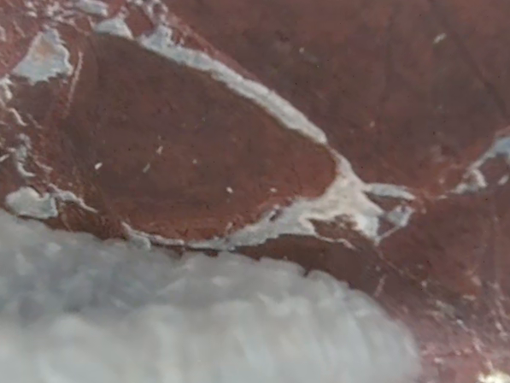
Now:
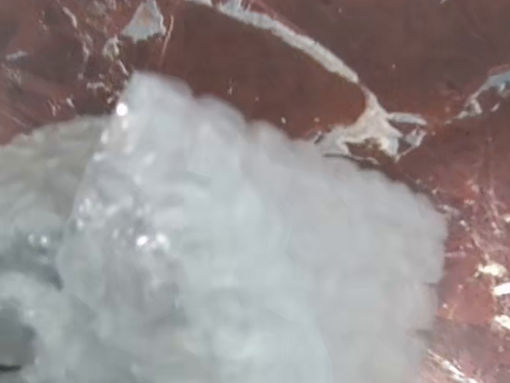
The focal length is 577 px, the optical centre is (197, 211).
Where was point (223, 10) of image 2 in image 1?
[147, 45]
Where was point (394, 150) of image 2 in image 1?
[373, 231]
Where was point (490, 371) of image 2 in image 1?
out of view
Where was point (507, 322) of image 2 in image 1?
out of view
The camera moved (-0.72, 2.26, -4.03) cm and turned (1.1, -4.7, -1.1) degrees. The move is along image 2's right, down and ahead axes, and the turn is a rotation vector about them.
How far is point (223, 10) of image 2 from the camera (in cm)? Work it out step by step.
Match in image 1: (147, 45)
Lens distortion: small, but non-square pixels can throw off triangulation
Estimated depth ≈ 16.5 cm
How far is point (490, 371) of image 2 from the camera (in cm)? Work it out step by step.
Match in image 1: out of view, so can't triangulate
Estimated depth ≈ 16.4 cm
